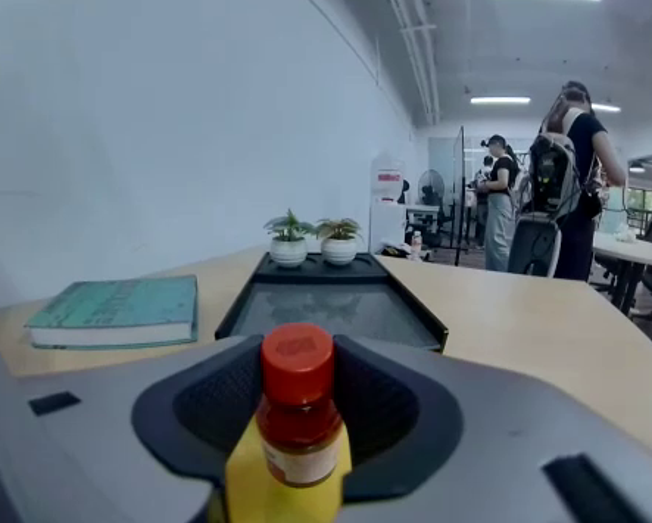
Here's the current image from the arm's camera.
Prompt: Measure the bottle at (300,419) to the spot at (312,87), straight line.
Response: 135.2cm

Prompt: the spot at (342,64) or the bottle at (300,419) nearer to camera
Response: The bottle at (300,419)

Prompt: Tell me: the spot at (327,344) or the spot at (308,22), which is nearer the camera?
Response: The spot at (327,344)

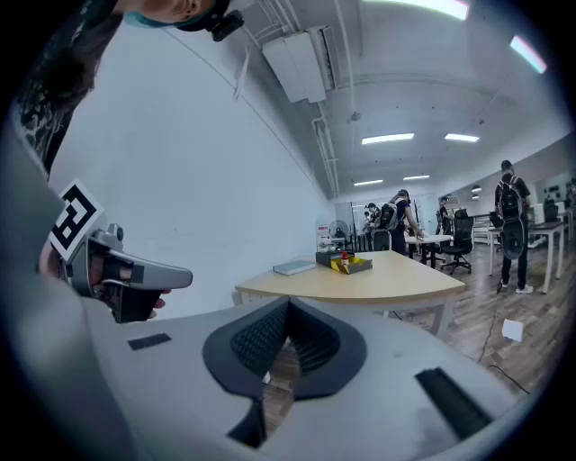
Prompt: Measure the box at (354,266) to the spot at (269,147), straight line.
Response: 134.6cm

Prompt: the box at (354,266) or the spot at (336,114) nearer to camera
Response: The box at (354,266)

Prompt: Tell me: the spot at (269,147) or the spot at (310,166), which is nearer the camera?
Response: The spot at (269,147)

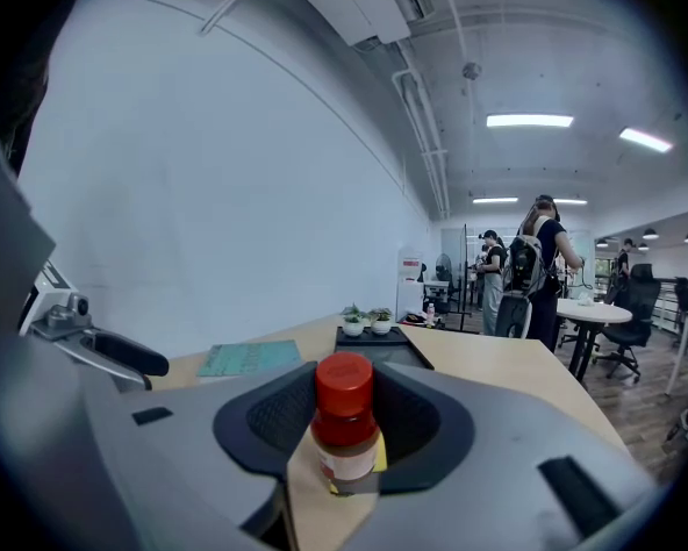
Prompt: Measure the spot at (403,243) to the spot at (377,357), straight line.
Response: 229.1cm

Prompt: the small bottle at (346,428) or the spot at (396,306) nearer to camera
Response: The small bottle at (346,428)

Prompt: Tell me: the spot at (377,357) or the spot at (403,243), which is nearer the camera?
Response: The spot at (377,357)

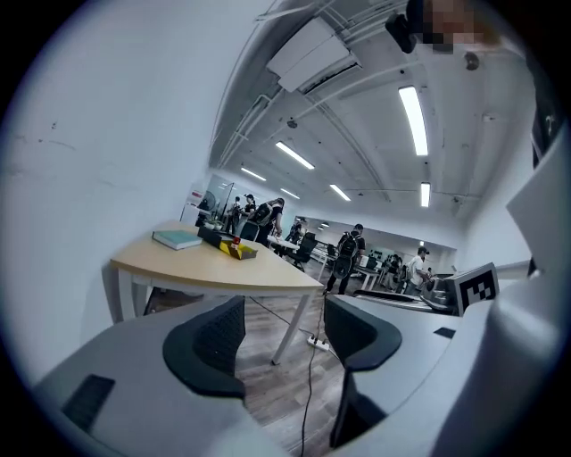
Prompt: Measure the yellow box at (238,252) to the spot at (310,223), straight line.
Response: 498.3cm

Prompt: the spot at (374,207) or the yellow box at (238,252) nearer to camera
Response: The yellow box at (238,252)

Prompt: Tell me: the spot at (343,194) or the spot at (325,175), which is nearer the camera?
Response: The spot at (343,194)

